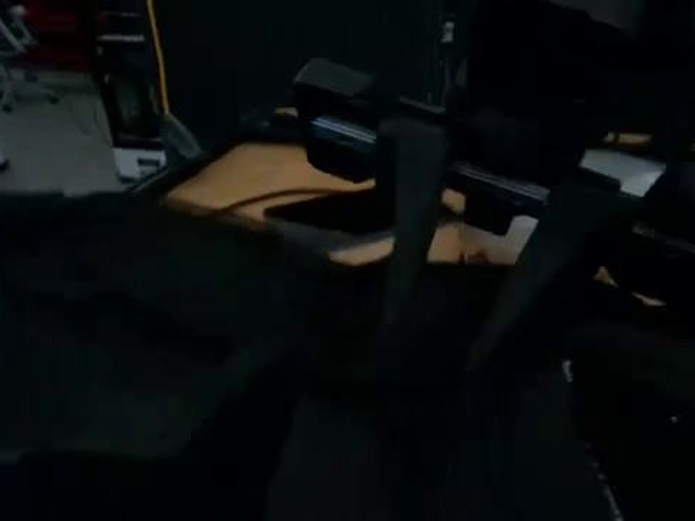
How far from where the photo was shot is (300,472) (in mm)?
189

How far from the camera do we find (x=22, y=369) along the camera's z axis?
23.6cm

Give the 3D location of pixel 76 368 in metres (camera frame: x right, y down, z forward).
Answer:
(-0.131, 0.052, 0.234)

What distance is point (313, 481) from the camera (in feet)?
0.610

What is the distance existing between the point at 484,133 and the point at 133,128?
3029 mm

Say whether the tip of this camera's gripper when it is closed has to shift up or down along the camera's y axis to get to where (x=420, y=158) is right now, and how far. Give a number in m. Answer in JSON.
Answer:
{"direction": "up", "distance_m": 0.058}

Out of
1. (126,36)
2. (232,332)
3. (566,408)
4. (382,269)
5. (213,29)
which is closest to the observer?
(566,408)

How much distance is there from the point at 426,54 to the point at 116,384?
121.2cm

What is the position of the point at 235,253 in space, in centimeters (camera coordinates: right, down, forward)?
(-6.9, -0.4, 29.7)

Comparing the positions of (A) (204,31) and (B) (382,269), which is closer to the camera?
(B) (382,269)

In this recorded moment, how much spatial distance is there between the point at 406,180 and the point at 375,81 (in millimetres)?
48

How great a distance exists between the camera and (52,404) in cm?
21.7

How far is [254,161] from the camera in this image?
0.571 meters

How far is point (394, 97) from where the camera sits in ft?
0.640

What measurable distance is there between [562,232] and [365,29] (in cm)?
123.6

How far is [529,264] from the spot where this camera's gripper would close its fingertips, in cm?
7.2

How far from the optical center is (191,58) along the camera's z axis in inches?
55.24

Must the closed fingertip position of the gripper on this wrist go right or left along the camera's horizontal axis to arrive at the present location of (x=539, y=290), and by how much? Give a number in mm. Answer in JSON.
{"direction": "right", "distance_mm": 47}

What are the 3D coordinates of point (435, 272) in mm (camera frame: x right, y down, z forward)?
(57, 8, 301)

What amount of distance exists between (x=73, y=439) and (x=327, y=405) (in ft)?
0.349

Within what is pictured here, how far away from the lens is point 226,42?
1353 mm

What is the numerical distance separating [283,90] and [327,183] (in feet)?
3.177

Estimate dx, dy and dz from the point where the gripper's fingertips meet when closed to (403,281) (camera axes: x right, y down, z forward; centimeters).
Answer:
(0.2, -1.3, 5.3)

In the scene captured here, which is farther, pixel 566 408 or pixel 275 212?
pixel 275 212

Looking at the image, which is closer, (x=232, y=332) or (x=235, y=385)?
(x=235, y=385)

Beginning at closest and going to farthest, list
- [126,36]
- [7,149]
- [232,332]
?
[232,332], [126,36], [7,149]

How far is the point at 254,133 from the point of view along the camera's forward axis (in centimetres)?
63.2
